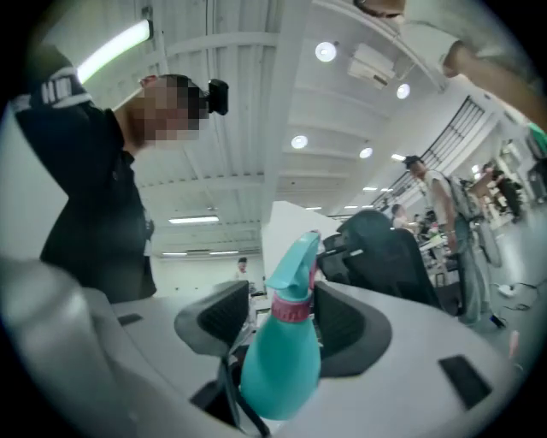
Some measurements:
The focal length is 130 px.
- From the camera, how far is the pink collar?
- About 0.08 m.
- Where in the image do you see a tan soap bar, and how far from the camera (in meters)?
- I don't see the tan soap bar anywhere in the frame.
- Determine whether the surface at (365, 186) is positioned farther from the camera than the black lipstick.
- I can't tell, because I don't see any black lipstick.
